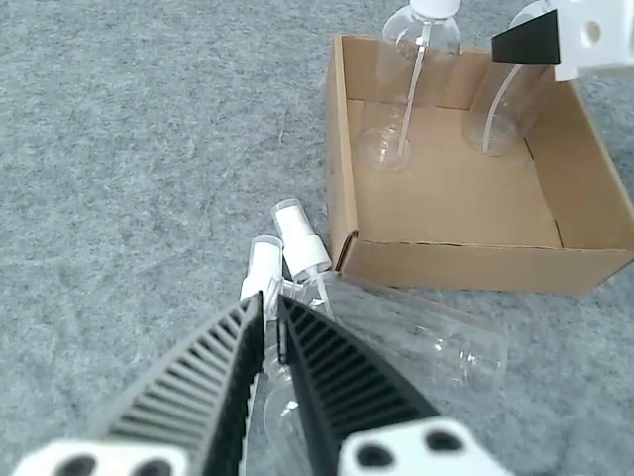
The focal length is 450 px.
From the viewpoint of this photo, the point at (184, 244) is 11.7 in away.
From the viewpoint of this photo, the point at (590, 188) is 11.7 in away.
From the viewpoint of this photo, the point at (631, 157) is 14.7 in away.
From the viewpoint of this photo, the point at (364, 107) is 15.0 in away.
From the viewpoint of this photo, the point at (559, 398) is 9.9 in away.
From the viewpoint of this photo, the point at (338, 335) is 4.6 in away.
